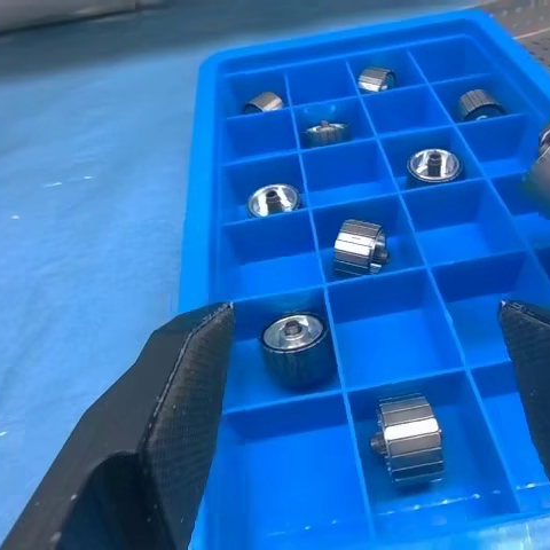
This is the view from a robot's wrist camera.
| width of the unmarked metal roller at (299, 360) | 3 cm |
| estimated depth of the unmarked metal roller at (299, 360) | 21 cm |
